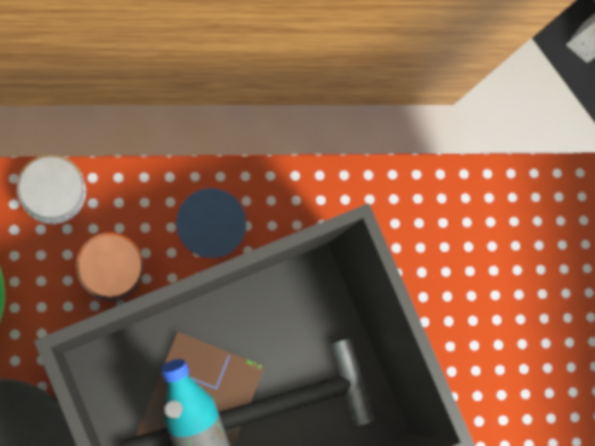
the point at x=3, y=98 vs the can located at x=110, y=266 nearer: the can located at x=110, y=266
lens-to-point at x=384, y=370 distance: 4 ft
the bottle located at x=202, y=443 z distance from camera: 4 ft
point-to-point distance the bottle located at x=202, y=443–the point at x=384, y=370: 1 ft
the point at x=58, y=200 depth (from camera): 4 ft
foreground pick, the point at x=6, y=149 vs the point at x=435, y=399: the point at x=435, y=399
